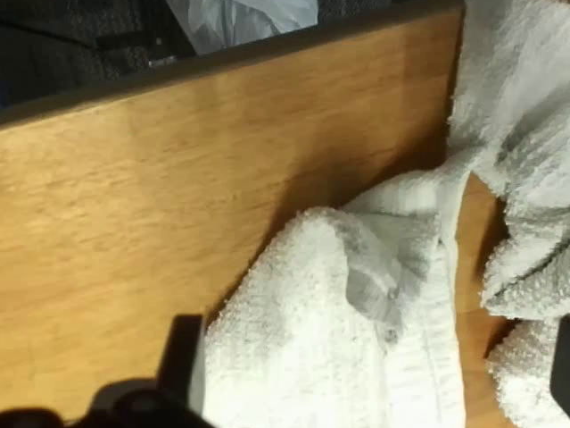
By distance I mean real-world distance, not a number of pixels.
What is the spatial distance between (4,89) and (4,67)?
0.124 ft

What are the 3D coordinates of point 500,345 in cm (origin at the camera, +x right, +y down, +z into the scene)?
(10.5, 6.4, 32.0)

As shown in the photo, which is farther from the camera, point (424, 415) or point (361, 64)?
point (424, 415)

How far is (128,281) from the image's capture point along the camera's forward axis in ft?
0.88

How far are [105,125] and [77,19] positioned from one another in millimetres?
916

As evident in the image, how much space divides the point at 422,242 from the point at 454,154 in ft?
0.12

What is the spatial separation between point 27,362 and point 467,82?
0.21 metres

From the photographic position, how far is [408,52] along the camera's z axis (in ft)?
0.79

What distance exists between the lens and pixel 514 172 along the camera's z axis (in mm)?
241

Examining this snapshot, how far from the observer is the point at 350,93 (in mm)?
245

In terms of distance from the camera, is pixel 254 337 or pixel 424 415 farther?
pixel 424 415

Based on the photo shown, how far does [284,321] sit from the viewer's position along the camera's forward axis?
26.6 cm

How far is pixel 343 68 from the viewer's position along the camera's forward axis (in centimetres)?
23.9

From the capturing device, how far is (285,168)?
0.840 ft

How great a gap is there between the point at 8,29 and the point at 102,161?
93.4 centimetres

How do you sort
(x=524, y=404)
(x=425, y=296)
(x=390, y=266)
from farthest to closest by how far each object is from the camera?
(x=524, y=404) > (x=425, y=296) > (x=390, y=266)

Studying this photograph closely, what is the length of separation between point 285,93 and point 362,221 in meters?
0.06

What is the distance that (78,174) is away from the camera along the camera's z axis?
0.24m

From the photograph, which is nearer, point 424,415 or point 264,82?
point 264,82

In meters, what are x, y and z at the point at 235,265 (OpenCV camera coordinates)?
(-0.021, 0.022, 0.275)

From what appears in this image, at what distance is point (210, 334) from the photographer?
0.901 ft

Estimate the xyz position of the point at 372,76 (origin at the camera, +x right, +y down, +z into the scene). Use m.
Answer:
(0.032, -0.050, 0.243)

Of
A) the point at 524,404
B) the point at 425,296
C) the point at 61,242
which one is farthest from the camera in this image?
the point at 524,404
